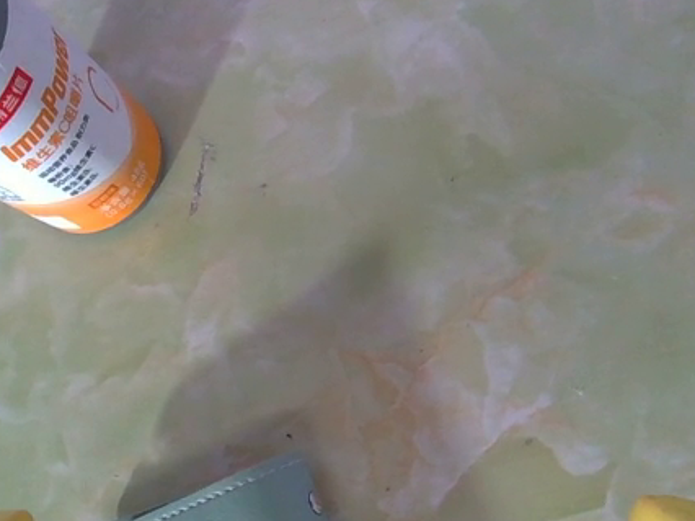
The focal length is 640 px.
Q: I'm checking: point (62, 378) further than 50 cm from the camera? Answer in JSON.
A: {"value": false}
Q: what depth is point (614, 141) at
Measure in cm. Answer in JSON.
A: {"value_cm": 19.7}
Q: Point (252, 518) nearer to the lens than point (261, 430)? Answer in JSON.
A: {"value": true}
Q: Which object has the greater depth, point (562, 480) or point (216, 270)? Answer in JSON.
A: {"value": "point (216, 270)"}
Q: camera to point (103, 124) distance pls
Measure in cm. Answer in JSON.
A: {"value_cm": 18.4}
